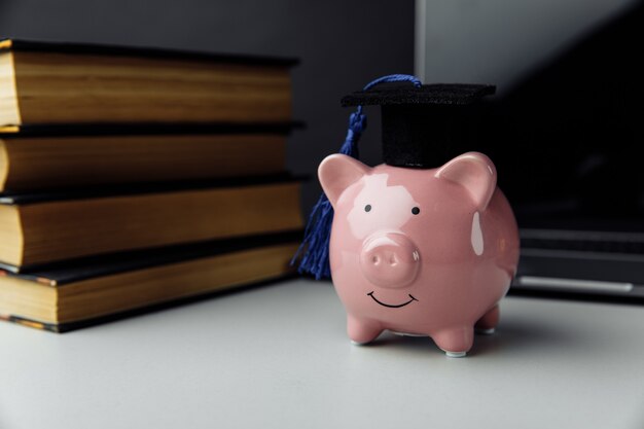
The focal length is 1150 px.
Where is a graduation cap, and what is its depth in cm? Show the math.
Location: (402, 140)
Endpoints: (291, 263), (452, 84)
Apparent size = √((452 − 291)² + (263 − 84)²) = 241 px
True size ≈ 11.7 cm
Distance = focal length × true size ÷ apparent size = 1150 × 11.7 ÷ 241 = 55.8 cm
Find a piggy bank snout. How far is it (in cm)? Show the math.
Location: (390, 260)
Endpoints: (360, 254), (419, 266)
Apparent size = √((419 − 360)² + (266 − 254)²) = 60 px
True size ≈ 2.8 cm
Distance = focal length × true size ÷ apparent size = 1150 × 2.8 ÷ 60 = 53.7 cm
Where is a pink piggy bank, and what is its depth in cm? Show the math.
Location: (421, 247)
Endpoints: (320, 165), (497, 313)
Apparent size = √((497 − 320)² + (313 − 165)²) = 231 px
True size ≈ 10.9 cm
Distance = focal length × true size ÷ apparent size = 1150 × 10.9 ÷ 231 = 54.3 cm
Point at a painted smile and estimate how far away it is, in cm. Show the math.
Location: (391, 305)
Endpoints: (367, 294), (417, 299)
Apparent size = √((417 − 367)² + (299 − 294)²) = 50 px
True size ≈ 2.4 cm
Distance = focal length × true size ÷ apparent size = 1150 × 2.4 ÷ 50 = 55.2 cm
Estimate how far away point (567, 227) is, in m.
0.707
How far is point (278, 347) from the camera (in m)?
0.575
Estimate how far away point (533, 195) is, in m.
0.704
